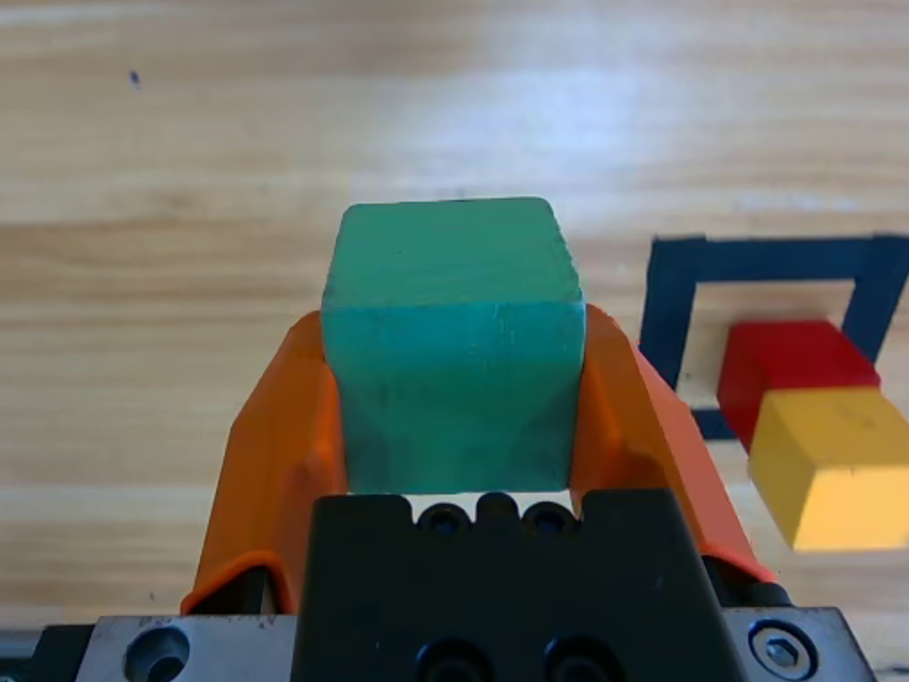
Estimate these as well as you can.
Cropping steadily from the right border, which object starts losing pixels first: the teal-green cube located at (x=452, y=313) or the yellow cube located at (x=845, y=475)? The yellow cube.
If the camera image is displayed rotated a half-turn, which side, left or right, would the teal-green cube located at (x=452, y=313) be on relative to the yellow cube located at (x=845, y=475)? Right.
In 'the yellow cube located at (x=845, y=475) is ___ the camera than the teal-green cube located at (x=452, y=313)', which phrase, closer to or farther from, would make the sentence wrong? Closer to.
